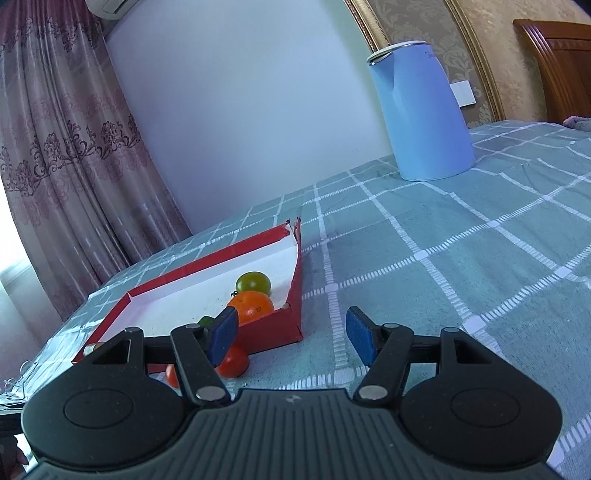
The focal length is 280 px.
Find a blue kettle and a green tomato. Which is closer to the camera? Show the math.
Blue kettle: pixel (427, 130), depth ≈ 35.6 cm
Green tomato: pixel (253, 280), depth ≈ 27.5 cm
Comparison: 27.5 < 35.6
Closer: green tomato
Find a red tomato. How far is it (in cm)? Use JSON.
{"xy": [235, 364], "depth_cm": 18.7}
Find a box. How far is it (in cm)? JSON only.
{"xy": [200, 289], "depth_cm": 36.8}
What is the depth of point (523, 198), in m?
0.222
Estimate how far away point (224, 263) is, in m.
0.384
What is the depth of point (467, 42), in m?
0.593
